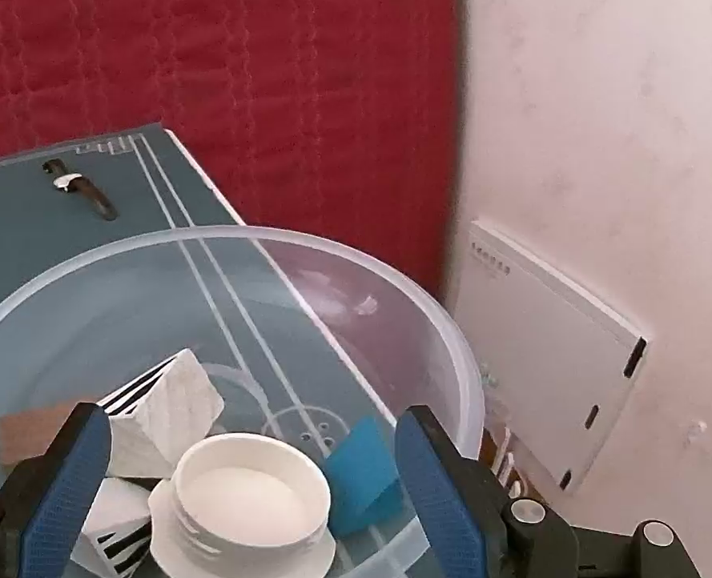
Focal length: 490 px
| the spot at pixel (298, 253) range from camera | 27.7 cm. |
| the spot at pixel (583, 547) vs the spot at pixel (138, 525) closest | The spot at pixel (583, 547). |
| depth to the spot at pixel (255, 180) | 70.1 cm. |
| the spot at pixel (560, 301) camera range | 74.5 cm. |
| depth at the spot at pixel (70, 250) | 31.4 cm. |
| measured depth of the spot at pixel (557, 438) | 79.4 cm. |
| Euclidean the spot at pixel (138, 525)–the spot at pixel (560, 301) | 72.9 cm. |
